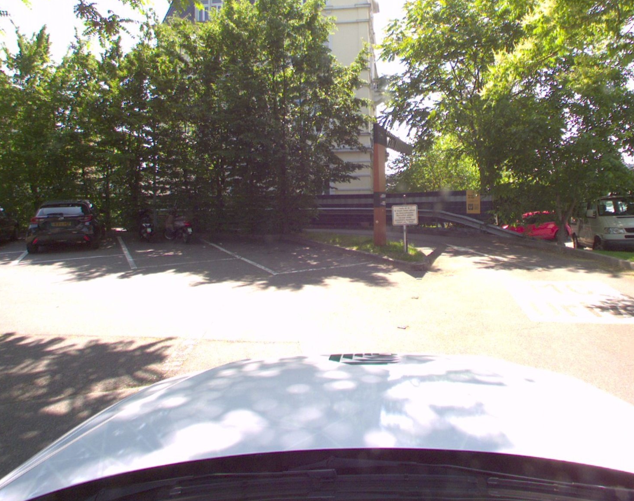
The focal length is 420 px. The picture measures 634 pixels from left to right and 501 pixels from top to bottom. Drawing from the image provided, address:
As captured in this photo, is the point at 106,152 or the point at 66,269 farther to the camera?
the point at 106,152

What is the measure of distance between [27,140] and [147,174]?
406 centimetres

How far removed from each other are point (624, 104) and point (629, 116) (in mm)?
786

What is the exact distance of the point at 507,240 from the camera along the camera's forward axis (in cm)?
1238

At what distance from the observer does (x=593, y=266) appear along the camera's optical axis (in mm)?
8108

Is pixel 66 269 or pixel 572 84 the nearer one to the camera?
pixel 572 84

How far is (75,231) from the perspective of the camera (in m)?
12.8

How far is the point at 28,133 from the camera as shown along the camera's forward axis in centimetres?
1601

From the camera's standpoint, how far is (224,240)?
48.7ft

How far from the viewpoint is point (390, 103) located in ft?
48.8

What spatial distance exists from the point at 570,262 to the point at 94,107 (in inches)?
588

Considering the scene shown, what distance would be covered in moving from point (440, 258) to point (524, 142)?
13.5 feet

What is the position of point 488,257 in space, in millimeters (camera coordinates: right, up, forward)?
(4166, -161, 9885)

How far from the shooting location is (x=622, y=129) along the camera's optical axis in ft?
36.7

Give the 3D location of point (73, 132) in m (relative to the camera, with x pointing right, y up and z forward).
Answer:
(-8.45, 4.15, 15.26)

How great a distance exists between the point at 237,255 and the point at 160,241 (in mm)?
4649

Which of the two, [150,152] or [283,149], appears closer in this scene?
[283,149]

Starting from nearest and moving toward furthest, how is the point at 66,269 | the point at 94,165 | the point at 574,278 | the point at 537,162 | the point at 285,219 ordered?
the point at 574,278
the point at 66,269
the point at 537,162
the point at 285,219
the point at 94,165

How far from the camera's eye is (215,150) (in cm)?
1418

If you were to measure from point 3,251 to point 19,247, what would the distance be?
861 mm

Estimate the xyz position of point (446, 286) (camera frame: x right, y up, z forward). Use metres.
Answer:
(2.28, -0.60, 7.26)

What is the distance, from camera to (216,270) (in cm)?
952

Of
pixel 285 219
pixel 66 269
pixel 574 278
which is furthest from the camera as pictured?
pixel 285 219
